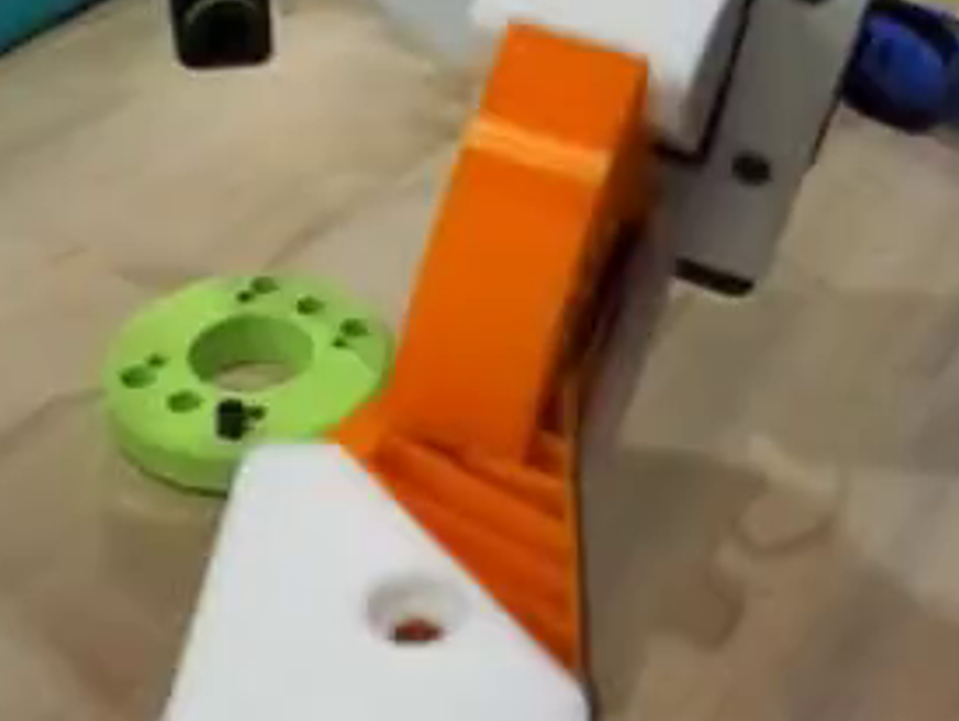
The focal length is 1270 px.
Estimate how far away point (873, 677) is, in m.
0.35
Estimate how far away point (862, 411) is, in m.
0.43
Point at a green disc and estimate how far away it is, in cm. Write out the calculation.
Pixel: (246, 365)
Opposite edges: (115, 437), (358, 304)
Span in pixels = sqrt((358 - 115)^2 + (437 - 304)^2) = 277 px
Physical span: about 8.7 cm
Depth = focal length * physical span / span in pixels = 1270 * 8.7 / 277 = 39.9 cm
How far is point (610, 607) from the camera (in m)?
0.36
